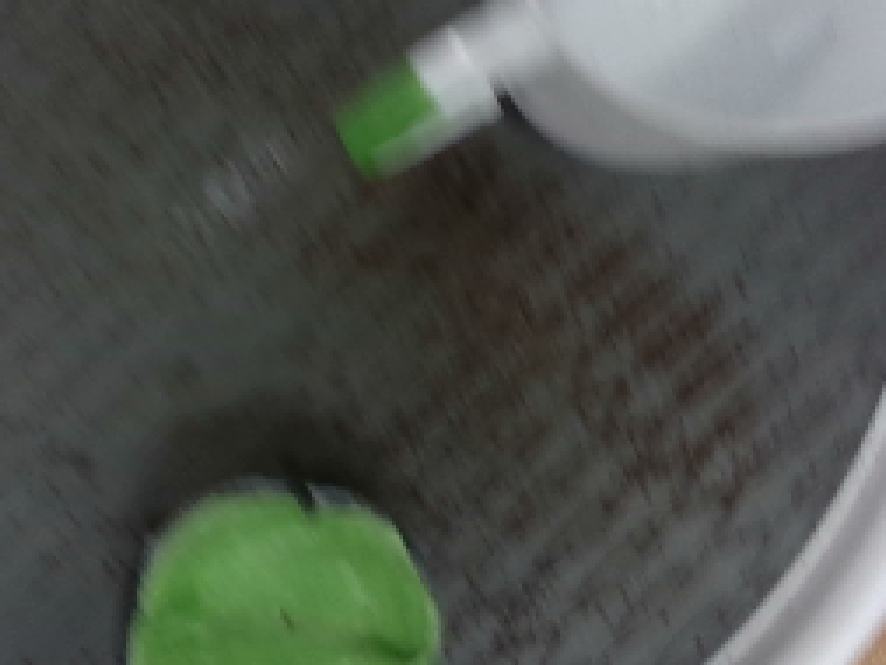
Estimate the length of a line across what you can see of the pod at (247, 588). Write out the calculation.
True span ≈ 4.5 cm
Opposite edges: (141, 588), (425, 588)
Span in the image = 425 - 141 = 284 px
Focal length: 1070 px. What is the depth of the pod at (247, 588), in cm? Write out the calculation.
Distance = focal length * true span / span in the image = 1070 * 4.5 / 284 = 17.0 cm
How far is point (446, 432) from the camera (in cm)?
21.3
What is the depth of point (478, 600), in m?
0.212
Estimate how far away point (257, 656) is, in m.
0.179
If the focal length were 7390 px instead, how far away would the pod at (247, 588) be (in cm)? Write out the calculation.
Distance = focal length * true span / span in the image = 7390 * 4.5 / 284 = 117.1 cm
